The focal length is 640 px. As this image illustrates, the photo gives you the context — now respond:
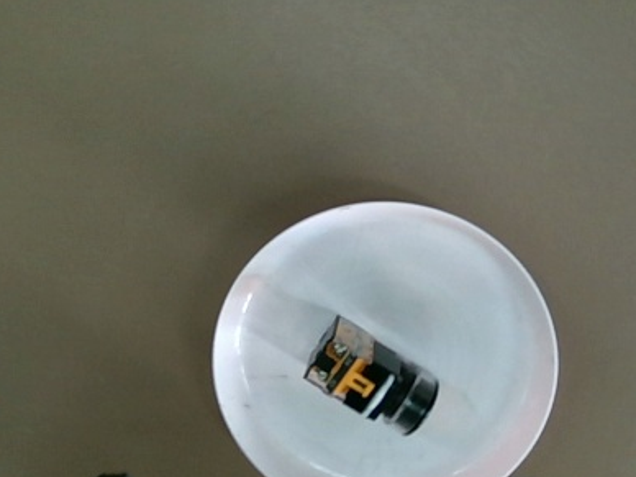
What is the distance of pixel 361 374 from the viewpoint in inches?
12.40

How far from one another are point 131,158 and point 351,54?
4.95 inches

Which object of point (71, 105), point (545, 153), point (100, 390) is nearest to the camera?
point (545, 153)

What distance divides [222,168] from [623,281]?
22.1cm

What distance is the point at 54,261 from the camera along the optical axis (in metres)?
0.357

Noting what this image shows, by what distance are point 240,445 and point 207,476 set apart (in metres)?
0.044

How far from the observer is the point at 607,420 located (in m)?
0.342

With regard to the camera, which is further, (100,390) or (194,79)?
(100,390)

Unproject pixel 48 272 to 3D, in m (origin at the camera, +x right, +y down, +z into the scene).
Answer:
(-0.147, 0.019, 0.358)

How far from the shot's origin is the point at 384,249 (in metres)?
0.329

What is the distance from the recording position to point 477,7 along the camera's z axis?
1.009ft

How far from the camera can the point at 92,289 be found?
35.8 cm

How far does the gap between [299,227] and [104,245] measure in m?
0.111

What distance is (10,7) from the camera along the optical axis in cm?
33.2

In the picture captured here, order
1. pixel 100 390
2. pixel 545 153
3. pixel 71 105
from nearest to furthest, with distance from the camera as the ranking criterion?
pixel 545 153 < pixel 71 105 < pixel 100 390

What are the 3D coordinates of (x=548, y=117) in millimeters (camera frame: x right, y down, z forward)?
(116, -61, 314)

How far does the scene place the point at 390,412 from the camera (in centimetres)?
32.1

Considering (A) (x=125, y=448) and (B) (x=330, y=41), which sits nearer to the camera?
(B) (x=330, y=41)

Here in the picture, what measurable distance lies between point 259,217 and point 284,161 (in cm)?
3.2

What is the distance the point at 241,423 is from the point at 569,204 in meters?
0.213

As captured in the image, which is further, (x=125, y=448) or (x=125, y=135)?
(x=125, y=448)

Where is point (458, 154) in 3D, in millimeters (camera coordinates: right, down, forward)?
(72, -43, 323)

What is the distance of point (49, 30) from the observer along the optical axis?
332 millimetres
